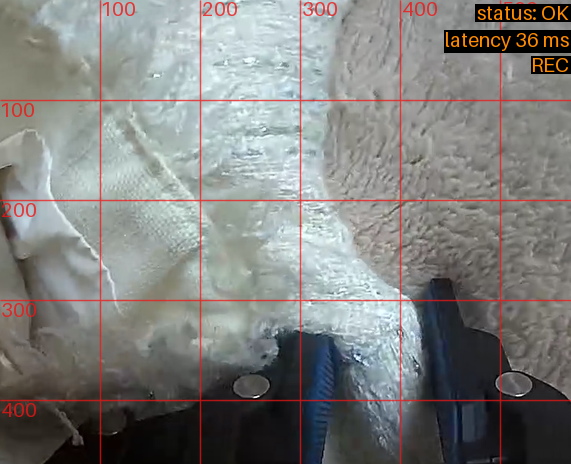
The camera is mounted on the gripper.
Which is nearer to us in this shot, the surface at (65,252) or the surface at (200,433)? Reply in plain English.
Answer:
Going with the surface at (200,433).
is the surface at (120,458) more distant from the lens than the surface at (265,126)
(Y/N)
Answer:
N
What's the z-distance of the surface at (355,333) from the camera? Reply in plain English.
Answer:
91 millimetres from the camera.
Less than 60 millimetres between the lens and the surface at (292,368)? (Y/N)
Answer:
N
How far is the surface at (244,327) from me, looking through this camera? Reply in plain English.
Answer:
Roughly 102 millimetres.
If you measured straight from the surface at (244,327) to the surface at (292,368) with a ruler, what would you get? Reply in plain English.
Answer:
My estimate is 20 millimetres.
